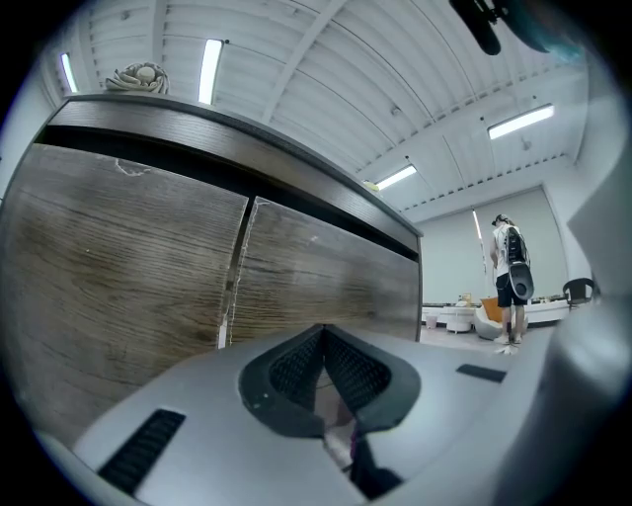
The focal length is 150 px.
How far back from the lens is the surface at (335, 375)? In mm, please. -> Roughly 87 millimetres.
In terms of distance from the camera, does the surface at (290, 135) exceed the surface at (354, 162)? Yes or no? -> No.
From where the camera sits, does the surface at (248, 127) lie nearer than the surface at (207, 253)? Yes or no? -> No.
closer one? the surface at (354, 143) / the surface at (281, 162) -> The surface at (281, 162), by the look of it.
How far is the surface at (281, 162) away from the surface at (207, 253)? In mm, please. -> Best guess: 126 millimetres.
In the actual world, the surface at (354, 143) is how far from the surface at (354, 162)? In mm, please. -> Best guess: 418 millimetres.
